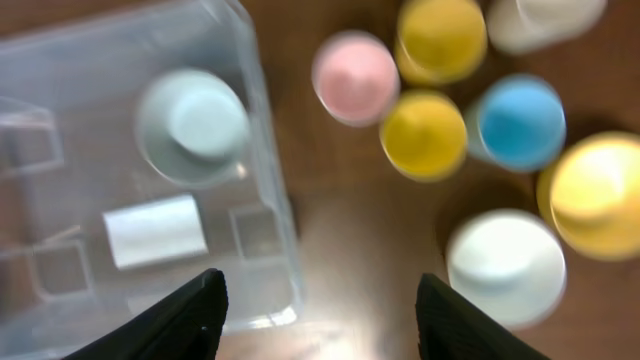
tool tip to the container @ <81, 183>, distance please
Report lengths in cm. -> 44.3 cm
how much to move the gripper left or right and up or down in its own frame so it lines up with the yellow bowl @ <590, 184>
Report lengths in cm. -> right: 31.4 cm / down: 8.9 cm
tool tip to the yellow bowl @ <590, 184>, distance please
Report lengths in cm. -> 42.1 cm
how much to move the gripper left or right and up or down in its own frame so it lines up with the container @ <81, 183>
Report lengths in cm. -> left: 30.6 cm / down: 10.7 cm
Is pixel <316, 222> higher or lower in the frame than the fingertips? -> higher
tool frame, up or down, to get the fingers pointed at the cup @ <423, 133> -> down
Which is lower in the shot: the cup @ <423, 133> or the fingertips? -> the fingertips
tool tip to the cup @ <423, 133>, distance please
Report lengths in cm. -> 27.3 cm
